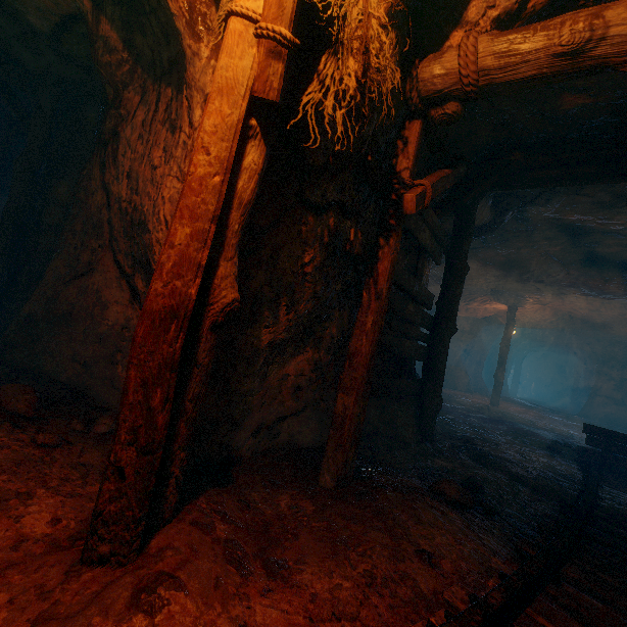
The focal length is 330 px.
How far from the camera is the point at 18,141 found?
263 inches

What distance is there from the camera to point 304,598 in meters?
1.78

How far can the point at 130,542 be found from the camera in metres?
1.60

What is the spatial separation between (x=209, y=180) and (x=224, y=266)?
1.54ft

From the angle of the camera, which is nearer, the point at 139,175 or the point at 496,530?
the point at 496,530

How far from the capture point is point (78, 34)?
423cm

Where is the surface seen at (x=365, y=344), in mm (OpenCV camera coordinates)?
(486, 294, 3109)

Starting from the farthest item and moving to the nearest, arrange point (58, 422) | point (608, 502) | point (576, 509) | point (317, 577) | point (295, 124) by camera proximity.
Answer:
1. point (608, 502)
2. point (576, 509)
3. point (58, 422)
4. point (295, 124)
5. point (317, 577)

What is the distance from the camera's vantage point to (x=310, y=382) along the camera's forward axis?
3918 mm

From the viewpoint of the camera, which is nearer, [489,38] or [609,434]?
[489,38]

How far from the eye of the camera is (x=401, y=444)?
4613 mm

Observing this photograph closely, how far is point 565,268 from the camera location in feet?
30.9

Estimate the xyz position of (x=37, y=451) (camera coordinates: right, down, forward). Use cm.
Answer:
(-206, 103, 242)

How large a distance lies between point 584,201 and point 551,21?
16.7 feet

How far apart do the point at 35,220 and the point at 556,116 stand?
7733 mm

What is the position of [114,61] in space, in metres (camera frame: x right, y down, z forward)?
(-2.44, -3.09, 3.95)

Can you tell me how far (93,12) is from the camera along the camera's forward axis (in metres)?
3.73

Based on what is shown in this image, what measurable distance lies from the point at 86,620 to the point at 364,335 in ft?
8.23

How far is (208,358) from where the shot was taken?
6.34 feet

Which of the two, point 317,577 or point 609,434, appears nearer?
point 317,577

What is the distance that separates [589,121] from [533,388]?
33.3 m

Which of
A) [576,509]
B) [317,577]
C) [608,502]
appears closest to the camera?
[317,577]

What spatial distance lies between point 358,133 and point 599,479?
22.0ft
